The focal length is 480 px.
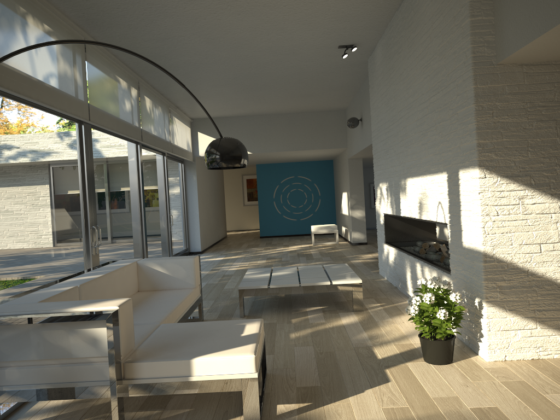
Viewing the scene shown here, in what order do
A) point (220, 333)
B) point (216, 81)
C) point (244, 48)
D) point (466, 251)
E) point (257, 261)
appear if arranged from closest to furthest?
point (220, 333) → point (466, 251) → point (244, 48) → point (216, 81) → point (257, 261)

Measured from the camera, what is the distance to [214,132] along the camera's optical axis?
35.8 ft

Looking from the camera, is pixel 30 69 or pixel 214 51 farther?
pixel 214 51

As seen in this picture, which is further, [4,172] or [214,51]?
[214,51]

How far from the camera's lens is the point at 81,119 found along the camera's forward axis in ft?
16.3

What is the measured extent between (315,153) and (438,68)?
26.1 feet

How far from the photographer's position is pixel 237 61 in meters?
6.61

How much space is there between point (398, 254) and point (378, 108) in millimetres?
1979

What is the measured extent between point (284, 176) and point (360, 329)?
1040cm

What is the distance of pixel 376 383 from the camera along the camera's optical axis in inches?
116

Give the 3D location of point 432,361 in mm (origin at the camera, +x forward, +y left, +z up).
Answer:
(3204, -1010, -1044)

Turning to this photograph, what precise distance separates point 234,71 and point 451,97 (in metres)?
4.20

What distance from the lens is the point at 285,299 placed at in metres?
5.51

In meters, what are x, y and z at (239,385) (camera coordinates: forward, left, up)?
(2.46, 0.21, -0.92)

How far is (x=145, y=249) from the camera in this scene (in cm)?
704

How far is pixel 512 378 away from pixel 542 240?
2.98 feet

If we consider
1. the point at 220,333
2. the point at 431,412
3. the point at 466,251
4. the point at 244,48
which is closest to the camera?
the point at 431,412

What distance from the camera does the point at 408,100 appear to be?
15.7 feet

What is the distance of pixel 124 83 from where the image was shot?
6449 millimetres

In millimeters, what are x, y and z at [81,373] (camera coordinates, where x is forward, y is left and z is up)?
(2476, 1012, -865)

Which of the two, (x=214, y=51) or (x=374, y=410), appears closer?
(x=374, y=410)

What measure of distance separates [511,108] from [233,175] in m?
15.4

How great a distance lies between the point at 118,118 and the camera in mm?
6136
